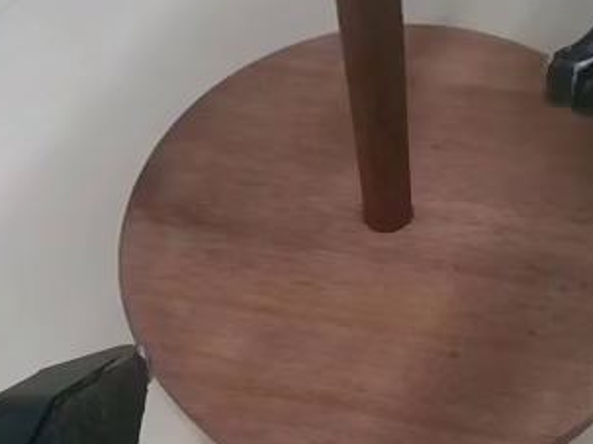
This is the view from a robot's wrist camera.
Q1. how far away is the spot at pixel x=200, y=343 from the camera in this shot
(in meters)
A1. 0.184 m.

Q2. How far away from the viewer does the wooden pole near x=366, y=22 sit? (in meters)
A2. 0.141 m.

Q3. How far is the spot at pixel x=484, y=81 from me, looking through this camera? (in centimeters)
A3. 22.0 cm.

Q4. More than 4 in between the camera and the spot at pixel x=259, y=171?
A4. Yes.

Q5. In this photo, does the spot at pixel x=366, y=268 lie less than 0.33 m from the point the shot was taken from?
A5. Yes.

